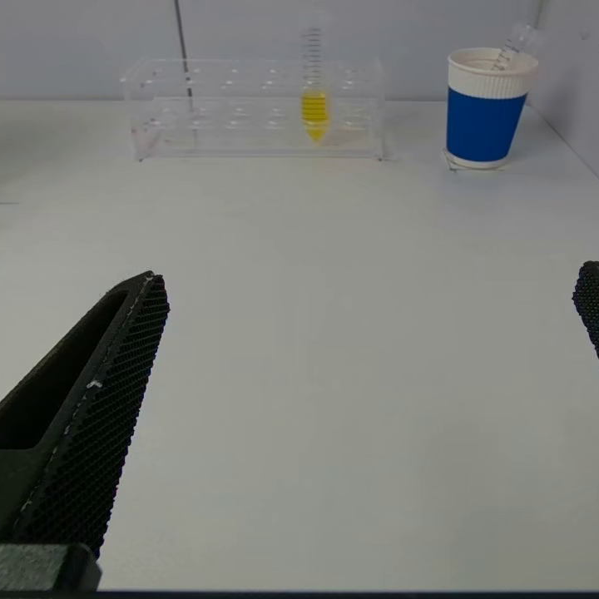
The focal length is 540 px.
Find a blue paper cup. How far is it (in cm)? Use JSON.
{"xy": [486, 90], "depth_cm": 45.4}
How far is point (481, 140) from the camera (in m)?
0.48
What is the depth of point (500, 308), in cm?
34.5
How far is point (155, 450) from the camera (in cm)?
25.8
